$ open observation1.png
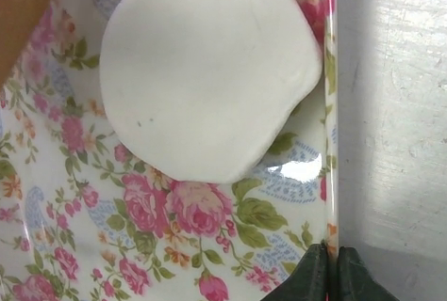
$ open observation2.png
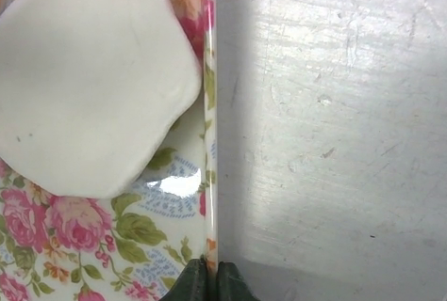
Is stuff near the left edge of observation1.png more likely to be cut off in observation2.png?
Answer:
Yes.
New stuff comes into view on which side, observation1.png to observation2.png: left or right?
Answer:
Right.
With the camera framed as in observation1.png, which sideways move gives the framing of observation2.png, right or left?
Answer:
Right.
